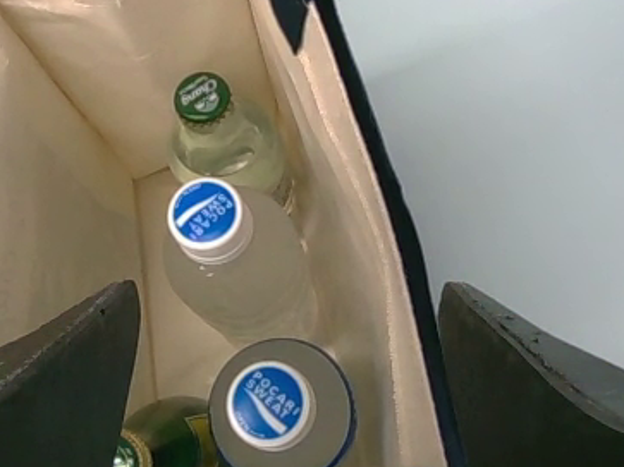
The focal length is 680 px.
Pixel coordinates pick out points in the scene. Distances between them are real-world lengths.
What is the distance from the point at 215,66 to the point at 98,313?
0.26 metres

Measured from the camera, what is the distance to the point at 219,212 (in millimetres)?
256

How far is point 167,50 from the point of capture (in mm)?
323

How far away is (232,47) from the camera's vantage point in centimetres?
35.3

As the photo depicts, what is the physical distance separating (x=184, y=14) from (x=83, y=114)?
0.364ft

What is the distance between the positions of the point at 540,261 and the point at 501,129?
99 mm

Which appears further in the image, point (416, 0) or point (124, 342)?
point (416, 0)

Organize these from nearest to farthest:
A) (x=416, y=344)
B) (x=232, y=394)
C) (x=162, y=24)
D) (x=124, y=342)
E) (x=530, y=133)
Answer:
1. (x=124, y=342)
2. (x=416, y=344)
3. (x=232, y=394)
4. (x=162, y=24)
5. (x=530, y=133)

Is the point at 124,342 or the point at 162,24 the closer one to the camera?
the point at 124,342

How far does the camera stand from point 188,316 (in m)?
0.45

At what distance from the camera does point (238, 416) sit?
234 mm

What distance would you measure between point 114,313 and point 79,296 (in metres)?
0.24

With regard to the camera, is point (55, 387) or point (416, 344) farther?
point (416, 344)

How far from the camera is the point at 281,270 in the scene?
0.30 meters

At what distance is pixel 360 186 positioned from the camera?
22.3 centimetres

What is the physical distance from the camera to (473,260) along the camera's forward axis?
454 mm

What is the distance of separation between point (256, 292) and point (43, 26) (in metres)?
0.15

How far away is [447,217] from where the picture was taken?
464 millimetres

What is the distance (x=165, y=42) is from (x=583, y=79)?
0.32 metres

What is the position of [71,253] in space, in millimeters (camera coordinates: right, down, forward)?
(-127, 10, 350)

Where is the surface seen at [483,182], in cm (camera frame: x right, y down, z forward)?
(11.9, -3.5, 47.0)

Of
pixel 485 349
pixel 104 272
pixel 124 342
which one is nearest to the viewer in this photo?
pixel 485 349

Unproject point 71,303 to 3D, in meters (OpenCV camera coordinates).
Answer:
(-0.124, 0.036, 0.342)
